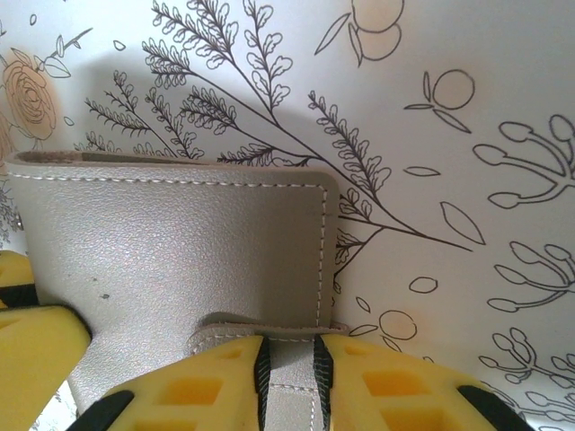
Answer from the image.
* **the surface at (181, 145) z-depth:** 0.10 meters
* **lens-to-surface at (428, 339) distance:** 0.08 meters
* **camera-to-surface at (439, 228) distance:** 0.07 meters
